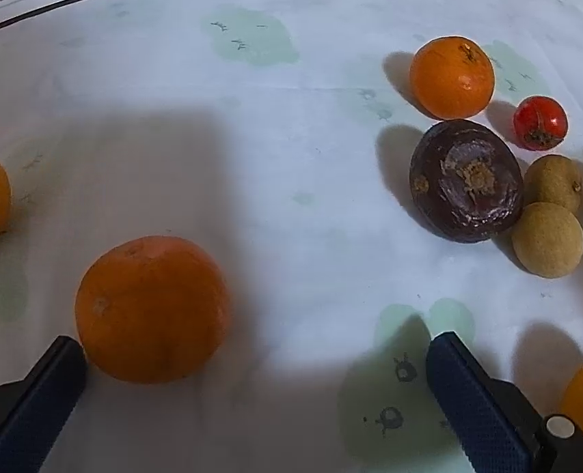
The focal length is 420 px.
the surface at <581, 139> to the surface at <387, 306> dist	15.4 centimeters.
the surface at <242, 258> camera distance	13.1 centimeters.
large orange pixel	<151, 308>
